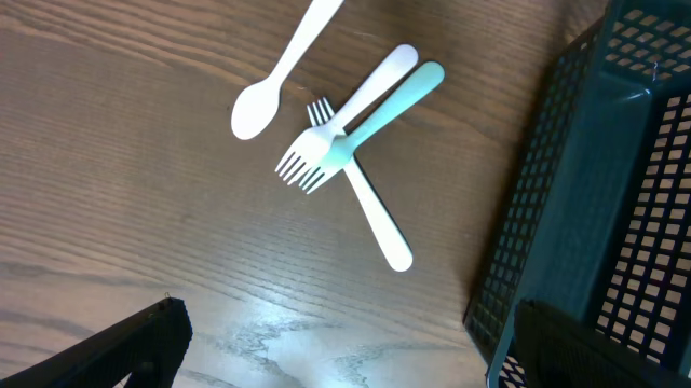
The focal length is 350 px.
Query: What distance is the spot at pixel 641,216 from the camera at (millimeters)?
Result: 289 mm
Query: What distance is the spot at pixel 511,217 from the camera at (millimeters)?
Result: 287 mm
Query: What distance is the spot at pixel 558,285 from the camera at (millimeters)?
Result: 309 mm
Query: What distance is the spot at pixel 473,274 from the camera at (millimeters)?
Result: 310 mm
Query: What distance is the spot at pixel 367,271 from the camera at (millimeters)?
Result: 305 mm
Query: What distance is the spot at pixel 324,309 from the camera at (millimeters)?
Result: 303 mm
